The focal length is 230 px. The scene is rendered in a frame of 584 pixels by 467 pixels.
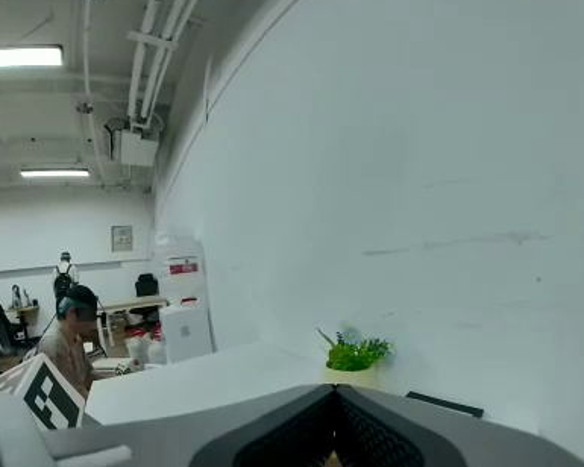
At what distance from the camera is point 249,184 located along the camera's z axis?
95.5cm

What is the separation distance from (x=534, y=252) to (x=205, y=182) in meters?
1.594

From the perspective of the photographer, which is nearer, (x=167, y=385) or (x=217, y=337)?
(x=167, y=385)

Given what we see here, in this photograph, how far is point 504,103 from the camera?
0.852 feet

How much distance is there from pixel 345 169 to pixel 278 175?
295 mm

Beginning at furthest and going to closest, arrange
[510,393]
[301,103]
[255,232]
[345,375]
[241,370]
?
1. [255,232]
2. [301,103]
3. [241,370]
4. [345,375]
5. [510,393]

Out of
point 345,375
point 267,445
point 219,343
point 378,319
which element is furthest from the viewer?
point 219,343

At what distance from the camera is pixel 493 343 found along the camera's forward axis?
24.9cm

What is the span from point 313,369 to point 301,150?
2.086ft

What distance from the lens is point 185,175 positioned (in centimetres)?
201.7

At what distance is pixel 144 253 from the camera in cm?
515.1

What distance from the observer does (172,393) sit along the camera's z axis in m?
0.496

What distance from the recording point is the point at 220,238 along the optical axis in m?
1.223

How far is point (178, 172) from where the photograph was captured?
92.97 inches

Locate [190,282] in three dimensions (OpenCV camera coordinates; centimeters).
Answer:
(-66.2, 29.8, 143.8)

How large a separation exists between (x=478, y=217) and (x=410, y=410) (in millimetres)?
357

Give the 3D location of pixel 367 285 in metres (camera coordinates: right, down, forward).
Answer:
(0.164, 0.112, 0.469)

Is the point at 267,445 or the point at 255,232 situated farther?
the point at 255,232

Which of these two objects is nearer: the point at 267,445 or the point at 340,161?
the point at 267,445

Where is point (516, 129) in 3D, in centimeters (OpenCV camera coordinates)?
(33.4, -18.3, 24.7)

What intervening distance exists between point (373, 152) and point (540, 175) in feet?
1.057

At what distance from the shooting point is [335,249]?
0.552 metres

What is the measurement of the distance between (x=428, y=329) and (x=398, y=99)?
474 mm
